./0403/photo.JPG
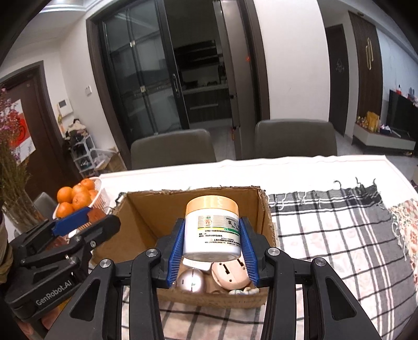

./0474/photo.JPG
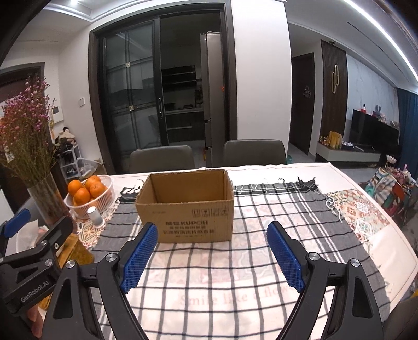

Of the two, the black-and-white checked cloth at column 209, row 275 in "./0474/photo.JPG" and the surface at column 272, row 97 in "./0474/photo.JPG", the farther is the surface at column 272, row 97 in "./0474/photo.JPG".
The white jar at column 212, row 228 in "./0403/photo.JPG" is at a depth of 0.093m.
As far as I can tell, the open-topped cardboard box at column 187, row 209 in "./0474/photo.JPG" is 0.351m from the camera.
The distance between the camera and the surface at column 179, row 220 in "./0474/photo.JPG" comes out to 0.370m.
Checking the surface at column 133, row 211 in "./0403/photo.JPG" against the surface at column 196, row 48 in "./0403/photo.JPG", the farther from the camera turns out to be the surface at column 196, row 48 in "./0403/photo.JPG".
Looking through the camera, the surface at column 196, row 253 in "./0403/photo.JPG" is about 0.086m away.
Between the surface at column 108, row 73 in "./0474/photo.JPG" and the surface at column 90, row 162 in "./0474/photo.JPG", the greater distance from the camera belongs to the surface at column 90, row 162 in "./0474/photo.JPG".
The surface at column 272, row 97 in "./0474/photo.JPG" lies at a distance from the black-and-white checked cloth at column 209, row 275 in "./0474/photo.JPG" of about 1.597m.
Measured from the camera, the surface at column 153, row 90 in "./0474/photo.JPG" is 1.387m away.
